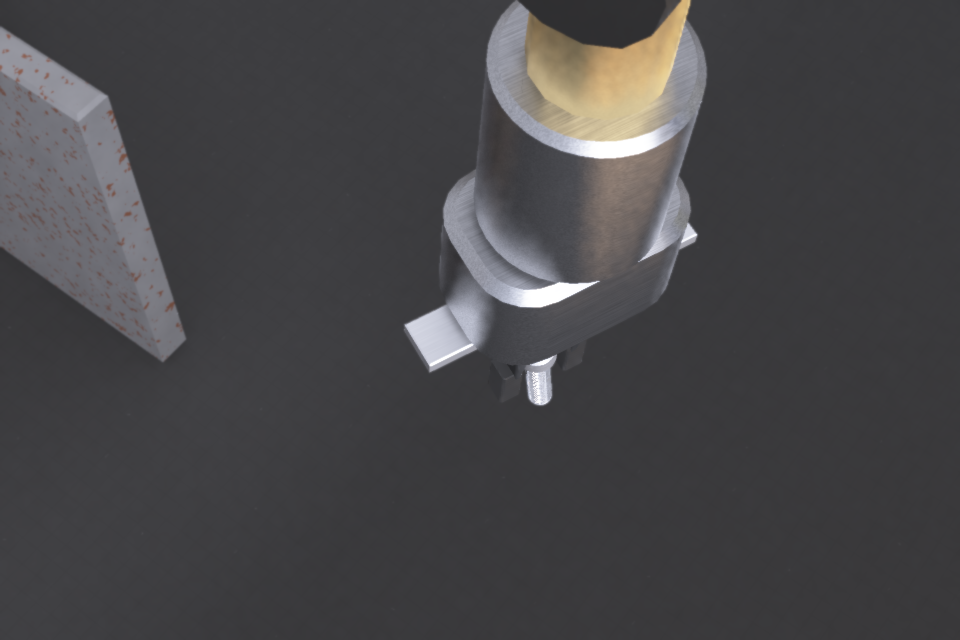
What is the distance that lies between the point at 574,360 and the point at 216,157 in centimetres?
125.5

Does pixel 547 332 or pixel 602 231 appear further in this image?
pixel 547 332

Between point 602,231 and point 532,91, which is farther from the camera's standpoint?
point 602,231

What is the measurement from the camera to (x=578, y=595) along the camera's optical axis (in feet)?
5.041

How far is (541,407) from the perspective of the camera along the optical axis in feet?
5.398

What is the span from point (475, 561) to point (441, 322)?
3.379 feet

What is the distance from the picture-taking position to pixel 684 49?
1.475 ft

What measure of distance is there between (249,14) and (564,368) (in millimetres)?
1395

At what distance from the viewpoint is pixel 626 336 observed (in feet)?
5.541

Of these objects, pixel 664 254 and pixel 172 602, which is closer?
pixel 664 254

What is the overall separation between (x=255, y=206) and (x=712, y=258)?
50.4 cm

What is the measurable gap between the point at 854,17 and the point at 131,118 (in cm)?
85.7

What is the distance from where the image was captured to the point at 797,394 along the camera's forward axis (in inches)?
64.93

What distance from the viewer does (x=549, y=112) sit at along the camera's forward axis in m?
0.438

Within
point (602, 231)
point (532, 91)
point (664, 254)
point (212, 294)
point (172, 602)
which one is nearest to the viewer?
point (532, 91)

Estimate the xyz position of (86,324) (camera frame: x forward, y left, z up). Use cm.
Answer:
(170.6, 41.5, -0.5)

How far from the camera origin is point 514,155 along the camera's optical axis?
0.452m

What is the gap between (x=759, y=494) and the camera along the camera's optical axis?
159.0 cm

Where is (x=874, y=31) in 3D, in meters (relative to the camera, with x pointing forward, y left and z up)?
(1.908, -0.466, 0.340)

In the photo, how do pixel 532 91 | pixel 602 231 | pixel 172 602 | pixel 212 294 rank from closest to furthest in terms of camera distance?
pixel 532 91, pixel 602 231, pixel 172 602, pixel 212 294

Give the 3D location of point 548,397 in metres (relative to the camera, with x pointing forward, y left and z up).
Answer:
(0.653, -0.028, -0.031)

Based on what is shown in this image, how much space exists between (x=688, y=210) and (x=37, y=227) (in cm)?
121.4

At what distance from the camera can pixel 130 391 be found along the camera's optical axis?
1.662 meters
